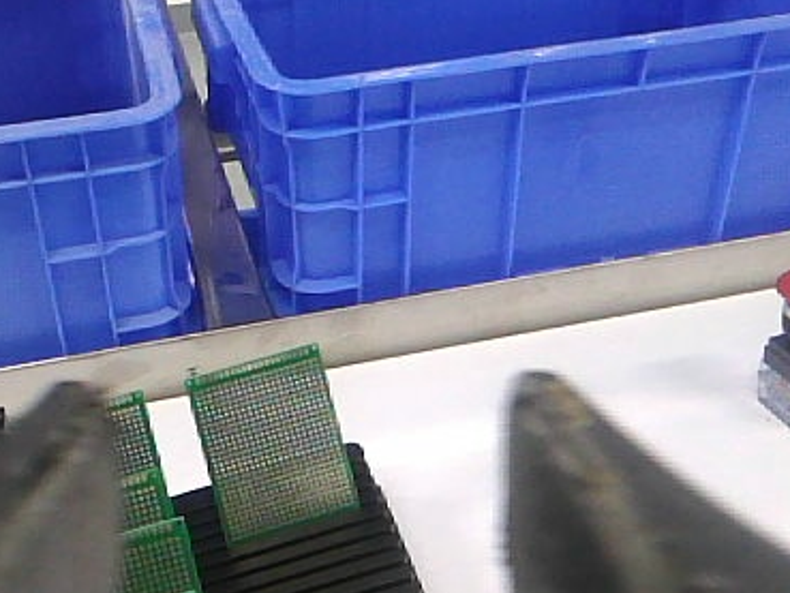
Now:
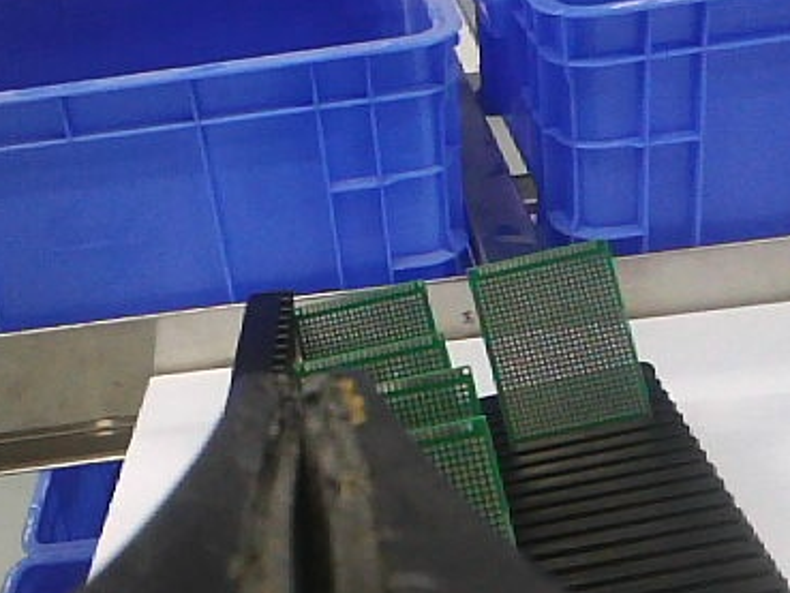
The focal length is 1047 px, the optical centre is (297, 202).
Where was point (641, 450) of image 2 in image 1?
[350, 549]
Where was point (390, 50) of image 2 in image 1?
[107, 126]
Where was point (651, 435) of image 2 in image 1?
[360, 532]
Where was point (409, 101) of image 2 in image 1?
[129, 173]
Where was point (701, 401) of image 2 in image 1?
[405, 464]
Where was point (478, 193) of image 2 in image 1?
[204, 237]
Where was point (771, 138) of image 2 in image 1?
[472, 196]
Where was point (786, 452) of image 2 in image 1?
[478, 519]
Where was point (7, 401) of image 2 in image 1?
out of view
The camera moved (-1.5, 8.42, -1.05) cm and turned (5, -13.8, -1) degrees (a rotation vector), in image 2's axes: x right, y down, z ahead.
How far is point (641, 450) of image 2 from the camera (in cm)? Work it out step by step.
Match in image 1: (350, 549)
Lens distortion: small
Without the rotation = (350, 549) rotated by (-5, 13.8, 1) degrees = (610, 675)
Disparity in y = 675 - 450 = 225 px
Pixels from centre = 675 - 202 = 473 px
Depth = (focal length * move down - pixels from centre * move ahead) / disparity = (1047 * 8.42 - 473 * (-1.05)) / 225 = (8815.74 - (-496.65)) / 225 = 9312.39 / 225 = 41.4 cm
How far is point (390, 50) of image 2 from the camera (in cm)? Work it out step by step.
Match in image 1: (107, 126)
Lens distortion: small
Without the rotation = (107, 126) rotated by (-5, 13.8, 1) degrees = (362, 217)
Disparity in y = 217 - 50 = 167 px
Pixels from centre = 217 - 202 = 15 px
Depth = (focal length * move down - pixels from centre * move ahead) / disparity = (1047 * 8.42 - 15 * (-1.05)) / 167 = (8815.74 - (-15.75)) / 167 = 8831.49 / 167 = 52.9 cm
